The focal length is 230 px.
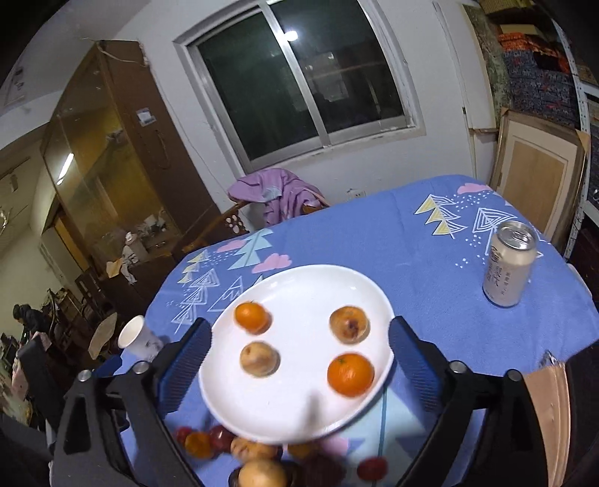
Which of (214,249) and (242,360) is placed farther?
(214,249)

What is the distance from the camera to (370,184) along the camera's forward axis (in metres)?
1.250

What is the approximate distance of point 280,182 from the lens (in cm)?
102.3

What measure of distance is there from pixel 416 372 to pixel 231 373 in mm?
266

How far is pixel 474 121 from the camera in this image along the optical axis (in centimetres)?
85.6

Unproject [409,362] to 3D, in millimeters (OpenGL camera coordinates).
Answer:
(46, -45, -83)

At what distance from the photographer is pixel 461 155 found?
1021 millimetres

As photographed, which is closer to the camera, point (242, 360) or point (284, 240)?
point (242, 360)

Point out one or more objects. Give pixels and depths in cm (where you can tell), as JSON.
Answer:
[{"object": "drink can", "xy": [507, 264]}, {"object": "tan wallet", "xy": [549, 416]}, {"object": "white oval plate", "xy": [300, 412], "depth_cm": 20.4}, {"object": "white paper cup", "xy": [137, 339], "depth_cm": 29.6}]

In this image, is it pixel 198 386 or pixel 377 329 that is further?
pixel 198 386

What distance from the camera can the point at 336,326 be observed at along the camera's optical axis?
0.243 metres

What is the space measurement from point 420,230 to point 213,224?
1.001m

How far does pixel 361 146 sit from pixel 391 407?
4.051ft

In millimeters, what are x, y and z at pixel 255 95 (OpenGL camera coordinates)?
(-279, 974, -1138)

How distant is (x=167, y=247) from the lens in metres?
1.078

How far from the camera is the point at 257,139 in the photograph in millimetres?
1326

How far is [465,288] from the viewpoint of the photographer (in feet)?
0.806

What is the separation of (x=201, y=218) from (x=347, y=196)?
0.882 metres
